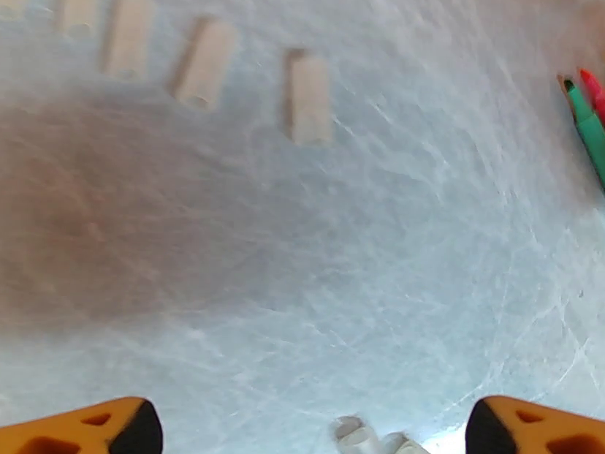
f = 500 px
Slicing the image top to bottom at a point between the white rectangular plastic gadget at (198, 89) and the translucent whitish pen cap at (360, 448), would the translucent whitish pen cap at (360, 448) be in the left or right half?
right
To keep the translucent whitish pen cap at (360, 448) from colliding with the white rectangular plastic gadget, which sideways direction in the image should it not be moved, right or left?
left
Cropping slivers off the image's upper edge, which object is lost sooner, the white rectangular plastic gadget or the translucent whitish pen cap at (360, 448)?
the white rectangular plastic gadget
